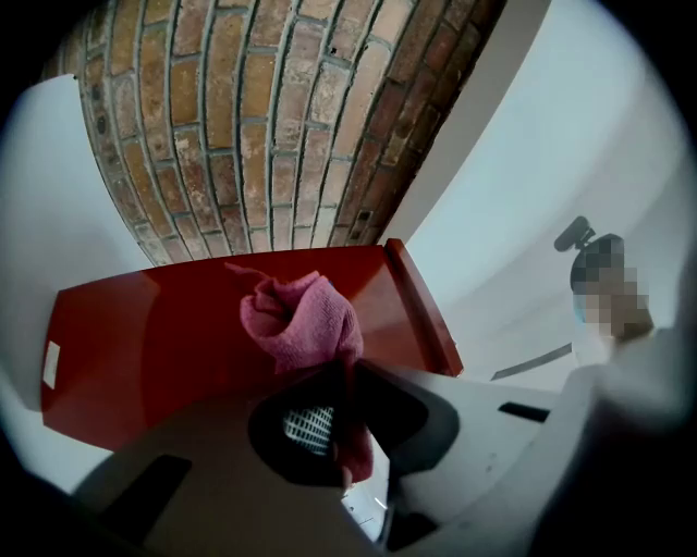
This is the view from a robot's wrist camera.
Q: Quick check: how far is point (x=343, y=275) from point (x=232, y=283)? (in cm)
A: Around 11.4 cm
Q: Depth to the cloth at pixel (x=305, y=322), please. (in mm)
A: Around 101 mm
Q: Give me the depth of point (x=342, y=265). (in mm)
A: Around 185 mm
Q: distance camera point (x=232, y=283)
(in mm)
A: Around 139 mm
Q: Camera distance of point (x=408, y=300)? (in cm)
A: Around 18.2 cm
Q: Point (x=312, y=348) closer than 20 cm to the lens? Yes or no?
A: Yes
